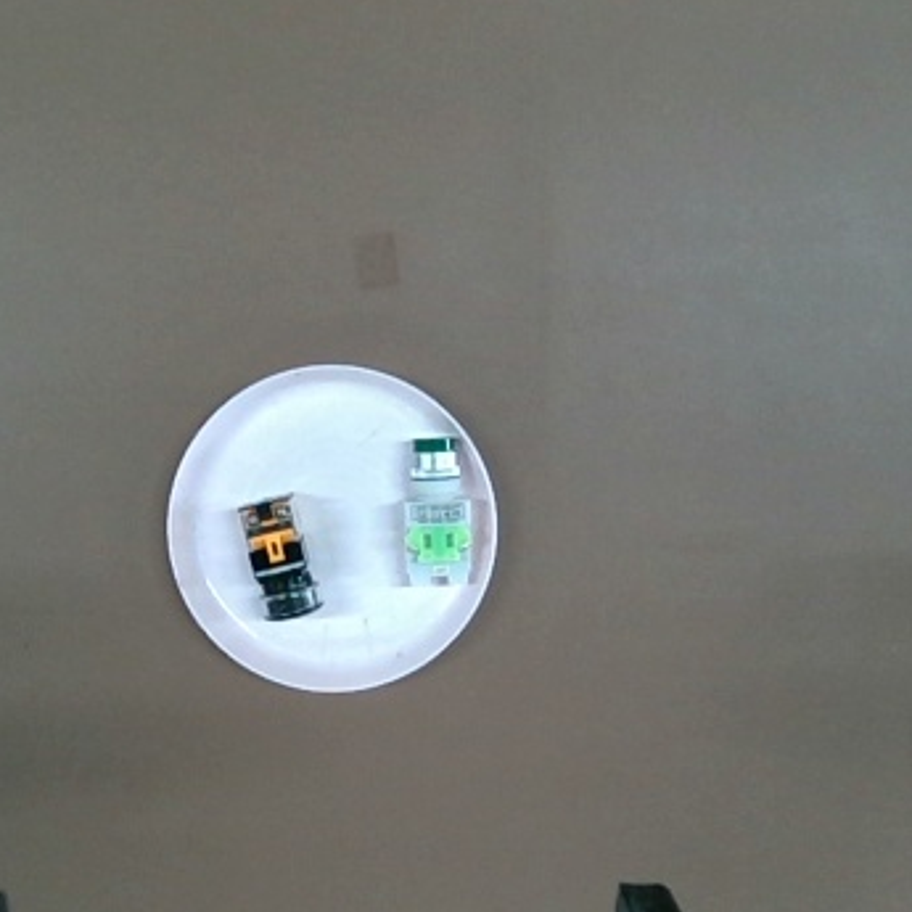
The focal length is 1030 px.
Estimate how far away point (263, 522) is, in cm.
55.8
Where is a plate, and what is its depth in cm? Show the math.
Pixel: (323, 440)
Edges: (216, 412), (448, 644)
Size in the image = sqrt((448 - 216)^2 + (644 - 412)^2) = 328 px
Real size ≈ 18.6 cm
Depth = focal length * real size / size in the image = 1030 * 18.6 / 328 = 58.4 cm
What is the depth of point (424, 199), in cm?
57.0
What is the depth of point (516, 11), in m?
0.558
